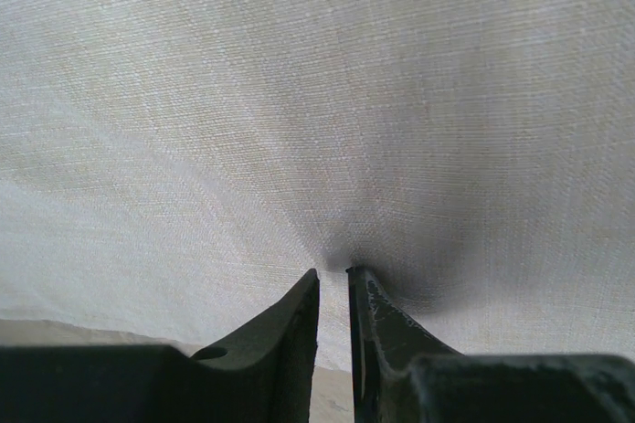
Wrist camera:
### fingertips to the cloth at (x=426, y=121), forward component along the tool axis only, in inches? Tell me briefly.
Around 0.3 inches to go.

### Left or right of the claw is the cloth at (x=426, y=121)? Tell me briefly.
It's right for the cloth at (x=426, y=121).

